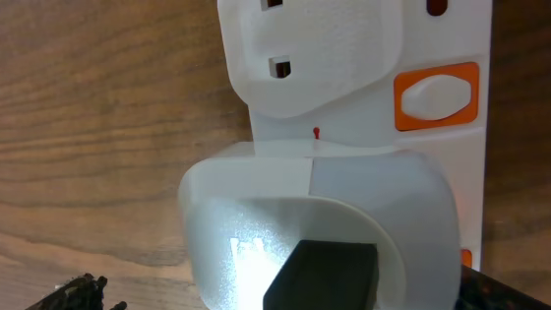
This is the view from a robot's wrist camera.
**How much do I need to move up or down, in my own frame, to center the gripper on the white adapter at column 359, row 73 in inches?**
up by 2.4

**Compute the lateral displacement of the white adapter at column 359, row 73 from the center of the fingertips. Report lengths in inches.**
right by 1.1

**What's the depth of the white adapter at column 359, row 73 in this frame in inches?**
3.3

